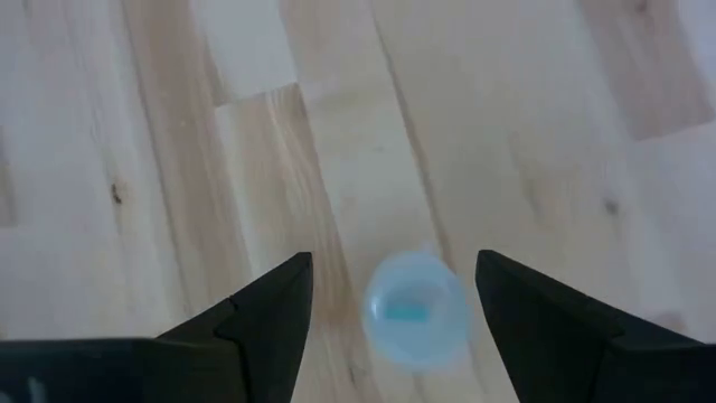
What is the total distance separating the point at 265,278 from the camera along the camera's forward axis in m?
0.086

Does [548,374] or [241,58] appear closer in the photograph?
[548,374]

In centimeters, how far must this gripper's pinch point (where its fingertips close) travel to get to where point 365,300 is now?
6.1

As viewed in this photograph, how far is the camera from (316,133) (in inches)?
6.83

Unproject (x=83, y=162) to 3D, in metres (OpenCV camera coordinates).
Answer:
(-0.141, -0.022, 0.182)

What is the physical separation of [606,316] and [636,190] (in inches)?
4.91

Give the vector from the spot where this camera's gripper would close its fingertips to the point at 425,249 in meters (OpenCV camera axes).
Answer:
(0.019, 0.001, 0.056)

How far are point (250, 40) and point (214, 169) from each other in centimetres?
6.7

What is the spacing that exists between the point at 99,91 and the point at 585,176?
24.2 centimetres

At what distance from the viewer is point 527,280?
0.083 m

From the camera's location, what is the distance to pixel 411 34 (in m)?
0.174

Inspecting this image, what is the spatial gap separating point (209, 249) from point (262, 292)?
10.9 centimetres

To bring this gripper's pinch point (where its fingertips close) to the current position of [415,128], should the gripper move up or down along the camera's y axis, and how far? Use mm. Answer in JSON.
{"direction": "up", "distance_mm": 55}

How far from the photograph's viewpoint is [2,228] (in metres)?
0.183

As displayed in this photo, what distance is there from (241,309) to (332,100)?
127 mm

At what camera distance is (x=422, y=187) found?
0.167 meters

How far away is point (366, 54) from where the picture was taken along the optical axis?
17.5cm

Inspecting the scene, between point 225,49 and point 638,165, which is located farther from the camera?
point 225,49

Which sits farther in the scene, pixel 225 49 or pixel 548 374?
pixel 225 49

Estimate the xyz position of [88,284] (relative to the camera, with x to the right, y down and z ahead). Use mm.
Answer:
(-134, 39, 177)

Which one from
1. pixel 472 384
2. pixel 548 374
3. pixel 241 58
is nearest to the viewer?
pixel 548 374

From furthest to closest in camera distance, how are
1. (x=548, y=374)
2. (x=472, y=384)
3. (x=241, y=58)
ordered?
(x=241, y=58) > (x=472, y=384) > (x=548, y=374)

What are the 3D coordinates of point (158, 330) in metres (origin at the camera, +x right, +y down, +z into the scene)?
(-0.097, 0.060, 0.172)

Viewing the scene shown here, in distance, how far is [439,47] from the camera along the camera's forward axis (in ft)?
0.564

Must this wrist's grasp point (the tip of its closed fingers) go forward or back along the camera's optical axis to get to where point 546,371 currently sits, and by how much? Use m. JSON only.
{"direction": "back", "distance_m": 0.037}

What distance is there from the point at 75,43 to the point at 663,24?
0.949 feet

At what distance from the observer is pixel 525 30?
169 millimetres
